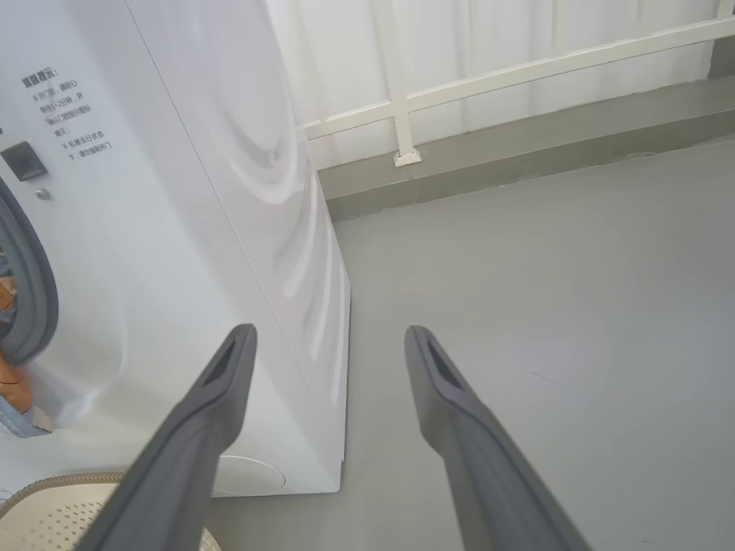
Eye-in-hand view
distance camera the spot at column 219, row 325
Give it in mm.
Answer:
Roughly 281 millimetres.
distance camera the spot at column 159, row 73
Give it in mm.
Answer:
Roughly 231 millimetres.
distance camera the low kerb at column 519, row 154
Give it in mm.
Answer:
Roughly 1047 millimetres.
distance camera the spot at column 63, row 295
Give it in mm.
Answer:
Roughly 287 millimetres.
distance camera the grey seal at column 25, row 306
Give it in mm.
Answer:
Roughly 288 millimetres.
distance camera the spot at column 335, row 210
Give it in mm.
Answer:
Roughly 1103 millimetres.
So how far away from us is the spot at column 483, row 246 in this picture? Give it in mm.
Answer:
Roughly 874 millimetres.
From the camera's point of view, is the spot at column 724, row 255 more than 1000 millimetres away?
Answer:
No.
